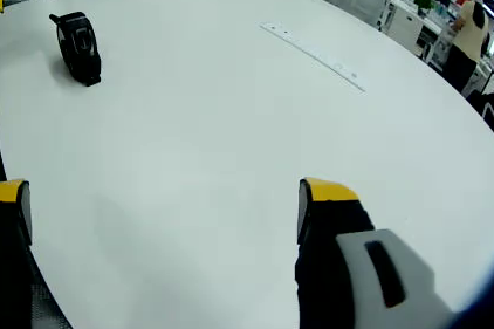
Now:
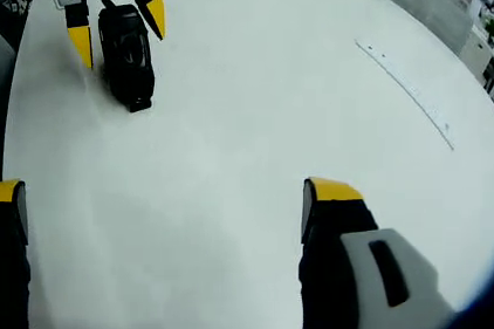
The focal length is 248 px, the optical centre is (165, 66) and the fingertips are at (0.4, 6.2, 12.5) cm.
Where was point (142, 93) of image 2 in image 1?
[93, 73]
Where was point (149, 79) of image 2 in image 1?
[97, 61]
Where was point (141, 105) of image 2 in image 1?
[94, 81]
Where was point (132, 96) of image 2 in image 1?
[87, 76]
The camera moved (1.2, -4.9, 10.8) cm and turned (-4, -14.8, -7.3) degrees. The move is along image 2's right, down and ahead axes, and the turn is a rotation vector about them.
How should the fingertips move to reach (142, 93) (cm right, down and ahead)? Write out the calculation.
Same point in image 1: (93, 73)
Lens distortion: small
Without the rotation = (93, 73) rotated by (4, 14.8, 7.3) degrees = (160, 51)
Parallax in y = 51 - 93 = -42 px
Pixels from centre = 51 - 66 = -15 px
Depth = (focal length × move down - pixels from centre × move ahead) / parallax = (248 × (-4.9) - (-15) × 10.8) / (-42) = (-1215.2 - (-162)) / (-42) = -1053.2 / (-42) = 25.1 cm
Right of the camera = (x - centre x) × depth / focal length = (142 - 165) × 25.1 / 248 = -2.3 cm
Down from the camera = (y - centre y) × depth / focal length = (93 - 66) × 25.1 / 248 = 2.7 cm
Offset = (right, down, depth) - fingertips = (-2.3, 2.7, 25.1) - (0.4, 6.2, 12.5) = (-2.7, -3.5, 12.6) cm
If I closed now, would that point be between the fingertips? no
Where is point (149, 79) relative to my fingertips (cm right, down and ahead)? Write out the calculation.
Same point in image 1: (97, 61)
Lens distortion: small
Without the rotation = (97, 61) rotated by (4, 14.8, 7.3) degrees = (165, 40)
Parallax in y = 40 - 79 = -39 px
Pixels from centre = 40 - 66 = -26 px
Depth = (focal length × move down - pixels from centre × move ahead) / parallax = (248 × (-4.9) - (-26) × 10.8) / (-39) = (-1215.2 - (-280.8)) / (-39) = -934.4 / (-39) = 24.0 cm
Right of the camera = (x - centre x) × depth / focal length = (149 - 165) × 24.0 / 248 = -1.5 cm
Down from the camera = (y - centre y) × depth / focal length = (79 - 66) × 24.0 / 248 = 1.3 cm
Offset = (right, down, depth) - fingertips = (-1.5, 1.3, 24.0) - (0.4, 6.2, 12.5) = (-1.9, -4.9, 11.5) cm
If I closed now, would that point be between the fingertips? no
